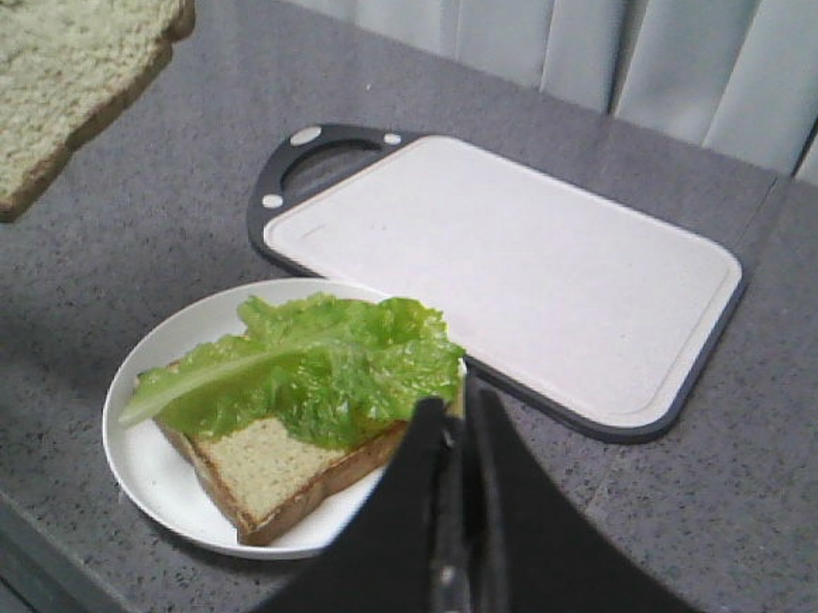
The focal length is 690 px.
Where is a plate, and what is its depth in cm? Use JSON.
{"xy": [151, 472], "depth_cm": 33.2}
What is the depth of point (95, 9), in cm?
30.0
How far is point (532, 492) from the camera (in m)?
0.082
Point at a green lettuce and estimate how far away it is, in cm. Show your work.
Position in the image: (340, 367)
Edge pixels: (175, 362), (460, 378)
Size in the image = √((460 - 175)² + (378 - 362)²) = 285 px
Actual size ≈ 14.0 cm
Depth = focal length · actual size / size in the image = 690 · 14.0 / 285 = 33.9 cm
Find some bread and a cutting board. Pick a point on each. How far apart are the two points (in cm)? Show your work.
Bread: pixel (264, 478), depth ≈ 31.5 cm
Cutting board: pixel (594, 306), depth ≈ 47.3 cm
Difference in the image plane ≈ 19.4 cm
Depth difference = 47.3 - 31.5 = 15.8 cm
Total distance = √(difference in the image plane² + depth difference²) = √(19.4² + 15.8²) = 25.0 cm
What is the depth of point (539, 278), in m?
0.492
